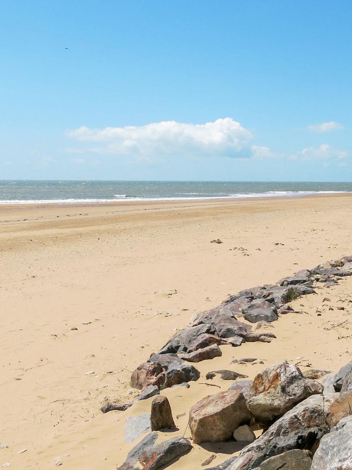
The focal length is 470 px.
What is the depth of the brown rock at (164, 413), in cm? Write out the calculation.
Edges: (161, 395), (161, 430)
True span: about 32.9 cm
Apparent span = 430 - 395 = 35 px
Depth = focal length * true span / apparent span = 470 * 32.9 / 35 = 441.8 cm
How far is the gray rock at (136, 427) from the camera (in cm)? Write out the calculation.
Edges: (135, 415), (135, 440)
True span: about 24.7 cm
Apparent span = 440 - 415 = 25 px
Depth = focal length * true span / apparent span = 470 * 24.7 / 25 = 464.4 cm
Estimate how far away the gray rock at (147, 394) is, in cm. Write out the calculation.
Edges: (132, 401), (160, 388)
True span: about 34.2 cm
Apparent span = sqrt((160 - 132)^2 + (401 - 388)^2) = 31 px
Depth = focal length * true span / apparent span = 470 * 34.2 / 31 = 518.5 cm
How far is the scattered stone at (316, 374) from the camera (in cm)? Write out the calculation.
Edges: (302, 374), (333, 371)
True span: about 32.2 cm
Apparent span = sqrt((333 - 302)^2 + (374 - 371)^2) = 31 px
Depth = focal length * true span / apparent span = 470 * 32.2 / 31 = 488.2 cm
